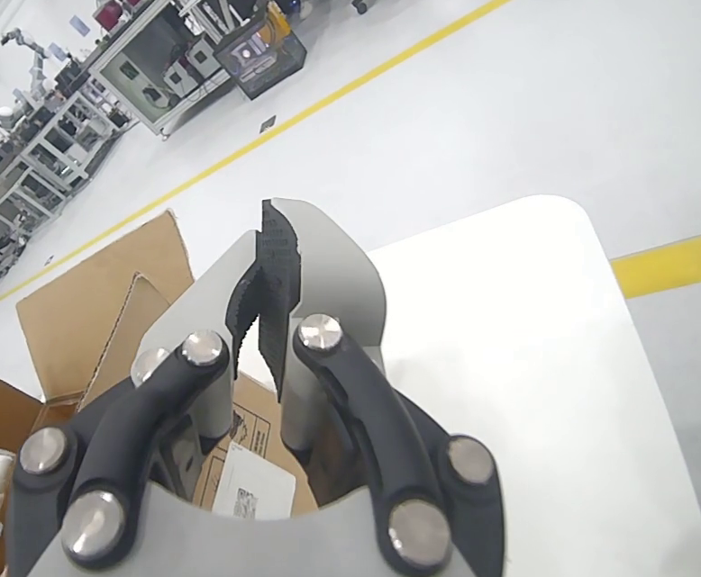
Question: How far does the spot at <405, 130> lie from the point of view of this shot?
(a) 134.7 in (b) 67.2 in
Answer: b

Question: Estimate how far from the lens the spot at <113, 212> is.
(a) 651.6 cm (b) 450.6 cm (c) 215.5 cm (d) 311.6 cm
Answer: d

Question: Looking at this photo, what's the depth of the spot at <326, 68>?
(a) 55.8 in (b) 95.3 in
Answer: b

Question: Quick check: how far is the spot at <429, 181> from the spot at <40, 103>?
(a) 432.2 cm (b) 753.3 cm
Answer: a

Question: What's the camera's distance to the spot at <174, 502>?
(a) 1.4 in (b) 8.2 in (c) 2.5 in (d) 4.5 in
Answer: c

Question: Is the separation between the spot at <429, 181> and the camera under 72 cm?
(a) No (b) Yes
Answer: a

